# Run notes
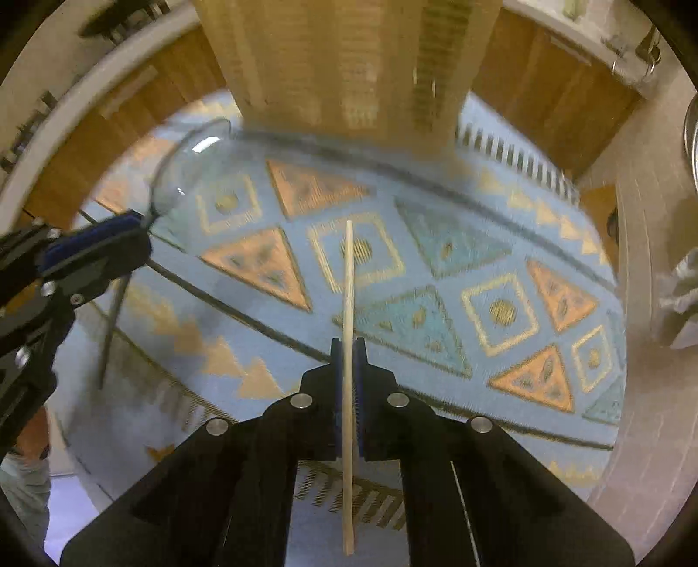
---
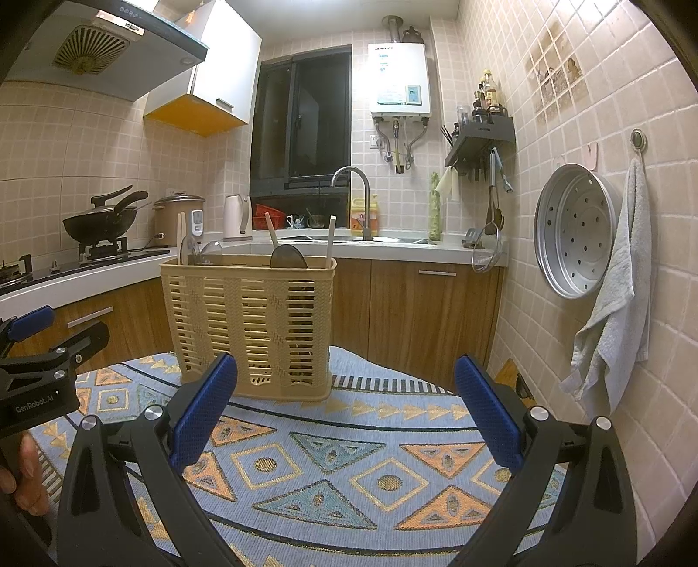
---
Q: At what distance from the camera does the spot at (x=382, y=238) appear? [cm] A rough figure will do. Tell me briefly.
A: Looks like 147 cm.
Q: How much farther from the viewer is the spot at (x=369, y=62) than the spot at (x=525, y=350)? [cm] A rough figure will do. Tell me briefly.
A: 53 cm, approximately.
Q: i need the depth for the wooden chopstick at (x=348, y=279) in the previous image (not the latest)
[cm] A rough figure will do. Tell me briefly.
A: Estimated at 15 cm.
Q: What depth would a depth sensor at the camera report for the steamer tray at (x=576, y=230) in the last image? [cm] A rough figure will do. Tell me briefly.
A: 42 cm or so.
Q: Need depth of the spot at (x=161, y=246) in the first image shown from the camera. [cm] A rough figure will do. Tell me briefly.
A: Looks like 18 cm.
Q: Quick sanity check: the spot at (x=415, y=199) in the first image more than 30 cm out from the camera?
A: No.
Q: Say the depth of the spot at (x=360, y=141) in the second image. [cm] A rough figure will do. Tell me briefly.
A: Depth: 145 cm.
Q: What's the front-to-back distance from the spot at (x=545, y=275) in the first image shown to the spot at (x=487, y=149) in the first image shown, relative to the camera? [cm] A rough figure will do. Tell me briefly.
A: By about 3 cm.
